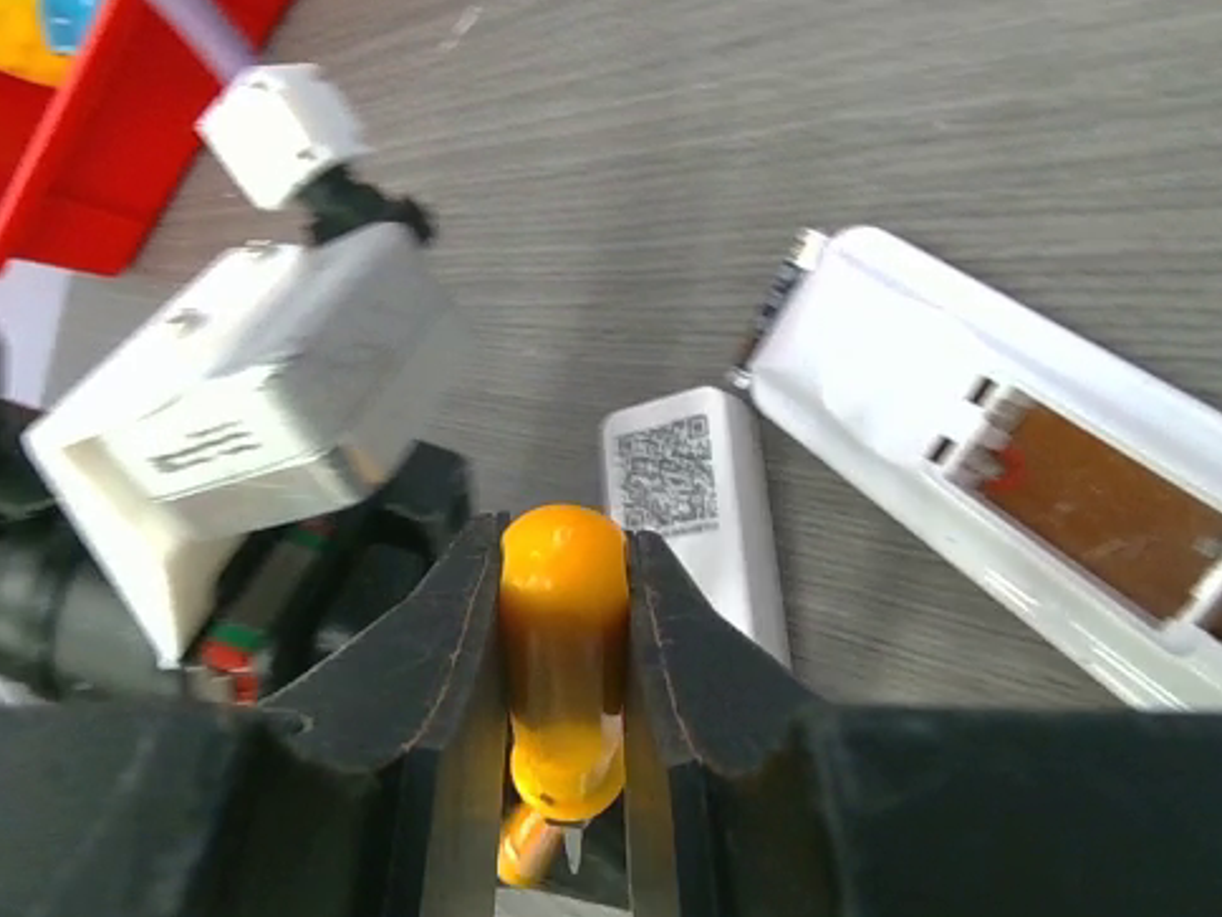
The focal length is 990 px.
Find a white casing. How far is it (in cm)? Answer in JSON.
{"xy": [879, 342], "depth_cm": 20.3}
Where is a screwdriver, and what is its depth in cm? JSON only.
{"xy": [566, 594], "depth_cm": 11.1}
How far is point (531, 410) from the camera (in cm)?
30.8
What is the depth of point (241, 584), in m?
0.165
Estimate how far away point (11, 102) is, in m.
0.626
